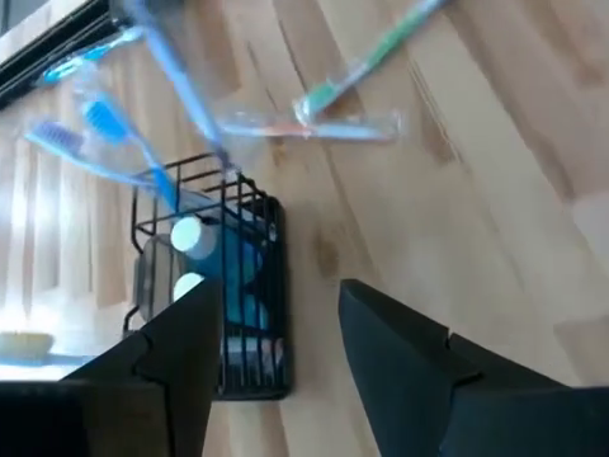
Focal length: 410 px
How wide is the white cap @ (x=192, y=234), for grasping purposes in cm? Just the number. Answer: 2.8
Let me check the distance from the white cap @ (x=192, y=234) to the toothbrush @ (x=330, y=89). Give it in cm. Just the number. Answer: 18.6
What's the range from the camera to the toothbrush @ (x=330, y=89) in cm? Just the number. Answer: 34.7
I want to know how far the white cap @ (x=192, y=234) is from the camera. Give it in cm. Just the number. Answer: 25.2
